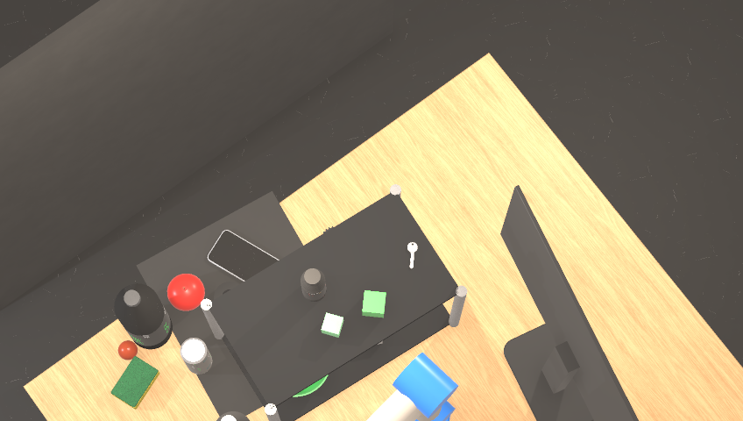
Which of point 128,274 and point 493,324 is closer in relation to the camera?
point 493,324

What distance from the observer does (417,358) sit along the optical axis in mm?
3100

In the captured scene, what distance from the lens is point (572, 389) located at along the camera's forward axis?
11.858 feet

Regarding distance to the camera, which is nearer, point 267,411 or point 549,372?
point 267,411

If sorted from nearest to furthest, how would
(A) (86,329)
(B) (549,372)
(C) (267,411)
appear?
(C) (267,411) → (B) (549,372) → (A) (86,329)

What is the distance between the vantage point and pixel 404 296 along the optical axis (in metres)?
3.353

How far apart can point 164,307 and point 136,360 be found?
0.449 feet

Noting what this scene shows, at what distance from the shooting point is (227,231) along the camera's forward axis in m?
3.694

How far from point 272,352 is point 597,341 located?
0.612 m

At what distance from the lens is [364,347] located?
332.8cm

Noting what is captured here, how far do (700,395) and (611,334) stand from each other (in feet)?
0.712

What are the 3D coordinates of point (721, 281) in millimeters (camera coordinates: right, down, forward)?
(851, 174, 4332)

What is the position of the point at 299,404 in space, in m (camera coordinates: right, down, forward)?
(-0.146, 0.392, 3.602)

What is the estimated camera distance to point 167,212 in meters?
4.371

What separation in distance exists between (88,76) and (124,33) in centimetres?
12.6

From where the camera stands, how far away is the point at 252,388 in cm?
361.0

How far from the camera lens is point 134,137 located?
3.891 m
